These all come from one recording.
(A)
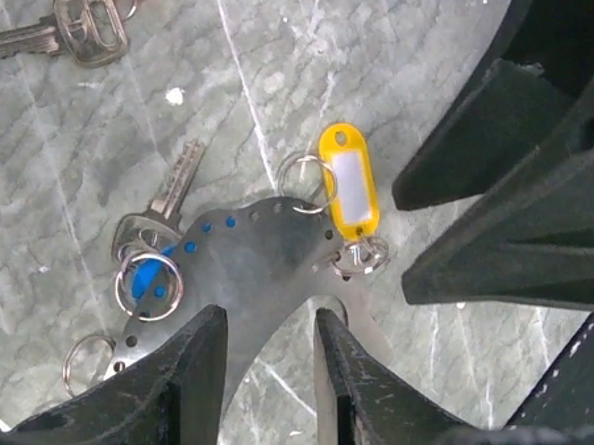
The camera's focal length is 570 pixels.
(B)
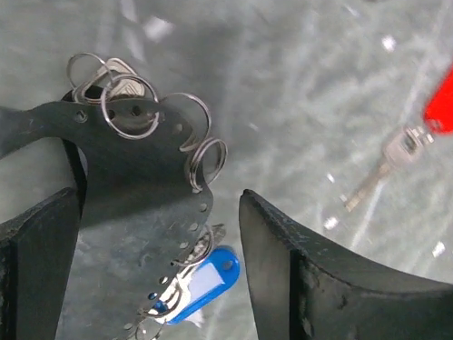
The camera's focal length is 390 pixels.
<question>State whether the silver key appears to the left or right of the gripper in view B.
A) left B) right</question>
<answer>B</answer>
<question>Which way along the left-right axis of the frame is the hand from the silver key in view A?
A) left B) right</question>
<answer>B</answer>
